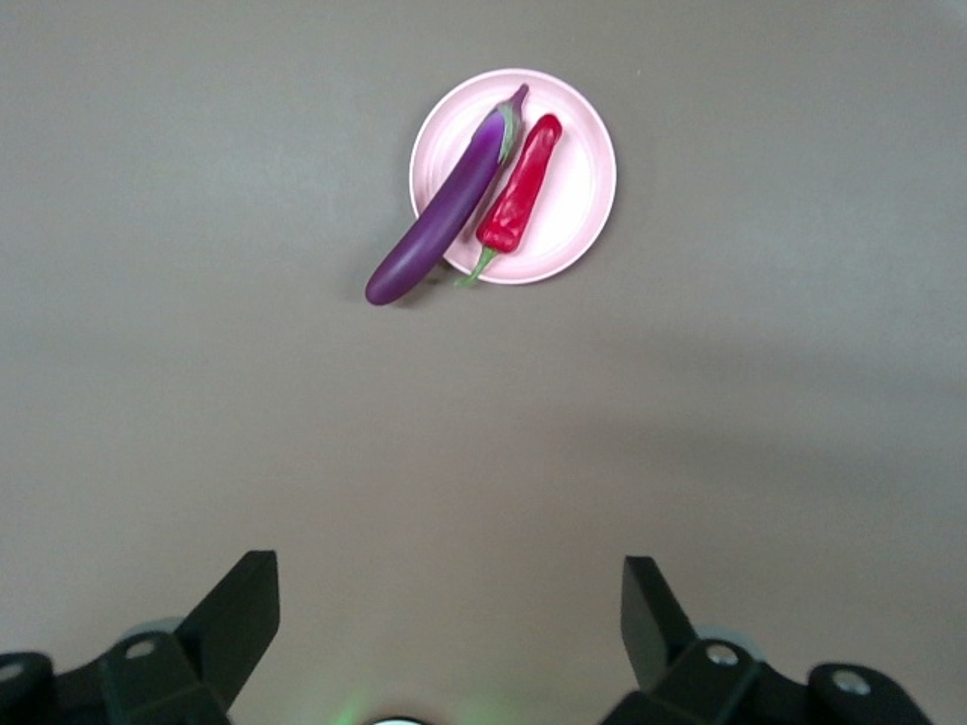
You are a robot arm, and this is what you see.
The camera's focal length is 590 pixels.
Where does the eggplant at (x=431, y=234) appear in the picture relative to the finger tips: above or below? above
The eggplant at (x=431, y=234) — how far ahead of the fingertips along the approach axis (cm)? 39.0 cm
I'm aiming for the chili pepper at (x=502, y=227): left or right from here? right
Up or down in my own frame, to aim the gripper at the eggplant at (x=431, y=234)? up
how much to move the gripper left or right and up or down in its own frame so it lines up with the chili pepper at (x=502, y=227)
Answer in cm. right: 2.3 cm, up: 16.1 cm
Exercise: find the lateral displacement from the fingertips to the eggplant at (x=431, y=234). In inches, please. left: 1.7 in
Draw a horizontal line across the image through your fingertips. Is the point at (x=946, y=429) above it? yes
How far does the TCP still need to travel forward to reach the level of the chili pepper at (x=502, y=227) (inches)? 16.0 in
